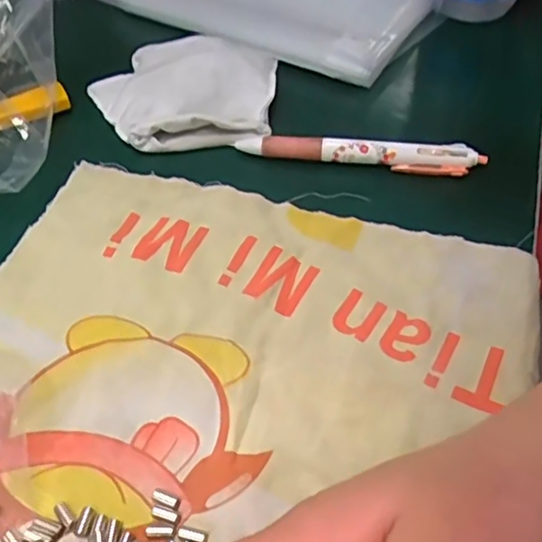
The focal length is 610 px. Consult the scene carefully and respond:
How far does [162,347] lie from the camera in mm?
277

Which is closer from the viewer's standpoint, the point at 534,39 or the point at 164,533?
the point at 164,533

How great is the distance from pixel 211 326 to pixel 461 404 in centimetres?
11.6

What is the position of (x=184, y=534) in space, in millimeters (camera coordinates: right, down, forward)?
(-32, 96, 223)

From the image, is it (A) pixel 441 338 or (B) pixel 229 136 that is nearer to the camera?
(A) pixel 441 338

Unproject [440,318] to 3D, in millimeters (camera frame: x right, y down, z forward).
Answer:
(80, 22, 287)

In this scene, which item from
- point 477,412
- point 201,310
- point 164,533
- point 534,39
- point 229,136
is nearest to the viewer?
point 164,533

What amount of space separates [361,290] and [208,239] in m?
0.084

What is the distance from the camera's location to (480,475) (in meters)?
0.173

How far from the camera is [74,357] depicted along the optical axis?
0.275 meters

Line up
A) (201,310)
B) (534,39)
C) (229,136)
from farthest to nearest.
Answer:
(534,39)
(229,136)
(201,310)

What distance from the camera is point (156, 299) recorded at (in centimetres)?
29.5

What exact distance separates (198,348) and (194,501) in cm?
6.8

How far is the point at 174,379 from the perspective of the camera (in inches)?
10.53

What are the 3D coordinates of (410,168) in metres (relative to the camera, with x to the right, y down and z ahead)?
(0.080, -0.059, 0.350)

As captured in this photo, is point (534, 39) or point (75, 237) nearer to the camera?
point (75, 237)

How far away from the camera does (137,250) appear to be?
312mm

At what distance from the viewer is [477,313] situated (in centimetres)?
29.0

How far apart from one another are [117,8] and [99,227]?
223mm

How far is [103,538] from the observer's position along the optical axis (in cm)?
22.0

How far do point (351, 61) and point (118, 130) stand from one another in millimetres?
158

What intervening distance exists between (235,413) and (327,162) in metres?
0.167

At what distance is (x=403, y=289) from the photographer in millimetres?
299
